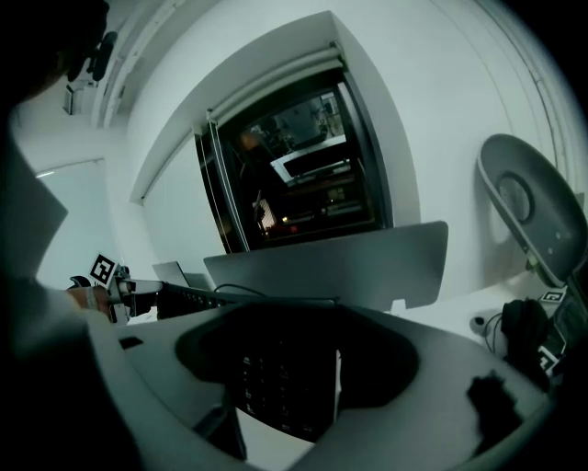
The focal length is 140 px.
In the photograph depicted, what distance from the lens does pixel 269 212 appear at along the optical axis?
0.961 meters

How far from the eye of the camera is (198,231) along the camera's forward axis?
0.793 m

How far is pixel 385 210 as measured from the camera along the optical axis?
525mm

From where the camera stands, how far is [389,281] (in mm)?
292

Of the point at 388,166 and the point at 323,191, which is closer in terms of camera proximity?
the point at 388,166

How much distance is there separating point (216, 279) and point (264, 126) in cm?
88.0

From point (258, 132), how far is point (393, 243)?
93.9 centimetres

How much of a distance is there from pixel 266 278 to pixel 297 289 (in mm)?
102

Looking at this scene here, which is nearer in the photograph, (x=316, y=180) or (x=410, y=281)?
(x=410, y=281)

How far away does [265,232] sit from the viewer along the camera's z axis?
88.1 centimetres

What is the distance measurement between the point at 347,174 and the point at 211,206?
3.333 ft

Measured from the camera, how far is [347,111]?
47.4 cm

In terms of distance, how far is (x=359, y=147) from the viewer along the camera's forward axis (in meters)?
0.517

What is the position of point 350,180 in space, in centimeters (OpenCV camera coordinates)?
(43.6, -43.8, 102.8)

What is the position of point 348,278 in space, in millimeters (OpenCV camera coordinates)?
(131, 108, 326)

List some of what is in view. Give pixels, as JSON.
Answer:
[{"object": "dark window", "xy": [295, 156]}]

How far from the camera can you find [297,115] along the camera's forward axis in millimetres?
659

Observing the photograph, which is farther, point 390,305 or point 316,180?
point 316,180
